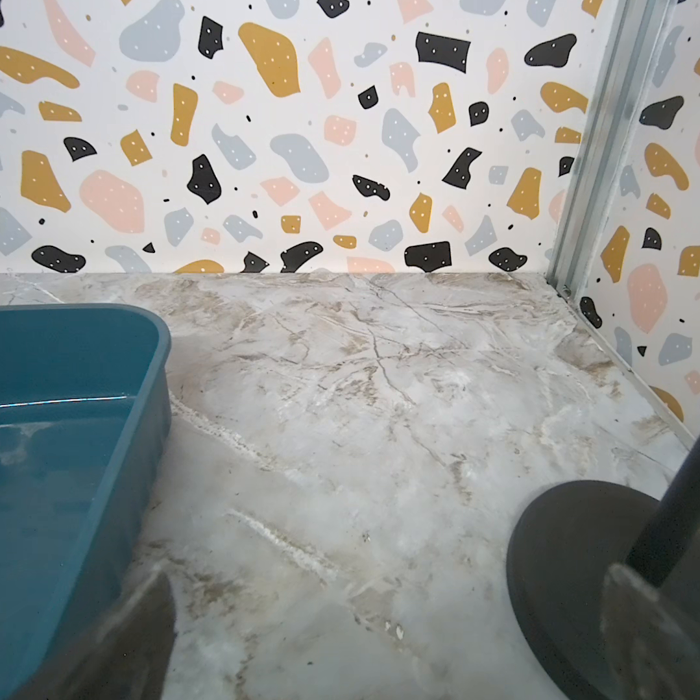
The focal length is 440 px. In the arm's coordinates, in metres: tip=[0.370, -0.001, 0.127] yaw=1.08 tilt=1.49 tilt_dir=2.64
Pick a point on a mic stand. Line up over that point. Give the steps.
Mic stand: at (566, 564)
Where the gripper would land: below the picture
Error right in the picture ≈ 0.089 m
Error up in the picture ≈ 0.074 m
Picture right, in the arm's axes = (cos(yaw), sin(yaw)) = (cos(1.08), sin(1.08)) = (0.471, 0.882)
Picture up, in the arm's axes = (-sin(yaw), cos(yaw)) = (-0.882, 0.471)
Move = error right × picture right + error up × picture up = 0.089 × (0.471, 0.882) + 0.074 × (-0.882, 0.471) = (-0.023, 0.113) m
Goal = tip + move = (0.370, -0.001) + (-0.023, 0.113) = (0.347, 0.112) m
Length of the move = √((-0.023)² + 0.113²) = 0.115 m
Lined up before the move (within 0.02 m)? 0.115 ≥ 0.02, so no
